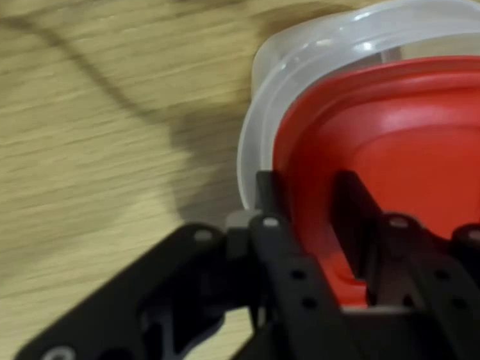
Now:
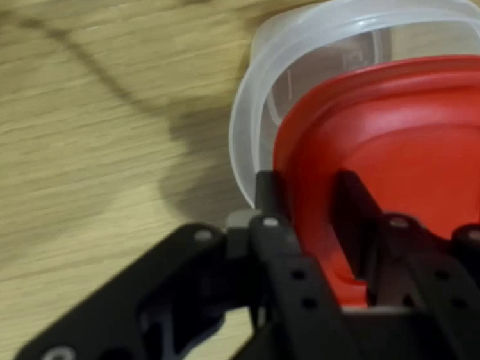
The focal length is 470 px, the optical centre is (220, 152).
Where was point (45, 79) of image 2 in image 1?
[32, 94]
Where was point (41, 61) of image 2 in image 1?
[28, 76]
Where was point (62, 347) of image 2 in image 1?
on the gripper
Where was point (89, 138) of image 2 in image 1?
[79, 154]
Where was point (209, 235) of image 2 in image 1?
on the gripper
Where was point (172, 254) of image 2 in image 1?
on the gripper
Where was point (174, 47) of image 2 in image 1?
[168, 59]
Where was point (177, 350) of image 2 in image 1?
on the gripper
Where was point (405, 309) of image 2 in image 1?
on the gripper
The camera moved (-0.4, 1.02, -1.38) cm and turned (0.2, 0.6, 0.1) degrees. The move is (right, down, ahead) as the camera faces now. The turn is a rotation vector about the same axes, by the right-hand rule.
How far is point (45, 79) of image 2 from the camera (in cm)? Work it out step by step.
Same point in image 1: (32, 94)
Lens distortion: small
Corrected for the turn = (32, 94) rotated by (-0.2, -0.6, -0.1) degrees = (26, 96)
Disparity in x = 26 − 45 = -19 px
Pixels from centre = 26 − 220 = -194 px
Depth = (focal length × move right − pixels from centre × move ahead) ÷ disparity = (470 × (-0.4) − (-194) × (-1.38)) ÷ (-19) = (-188 − 267.72) ÷ (-19) = -455.72 ÷ (-19) = 24.0 cm
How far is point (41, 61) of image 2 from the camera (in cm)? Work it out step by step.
Same point in image 1: (28, 76)
Lens distortion: small
Corrected for the turn = (28, 76) rotated by (-0.2, -0.6, -0.1) degrees = (22, 78)
Disparity in x = 22 − 41 = -19 px
Pixels from centre = 22 − 220 = -198 px
Depth = (focal length × move right − pixels from centre × move ahead) ÷ disparity = (470 × (-0.4) − (-198) × (-1.38)) ÷ (-19) = (-188 − 273.24) ÷ (-19) = -461.24 ÷ (-19) = 24.3 cm
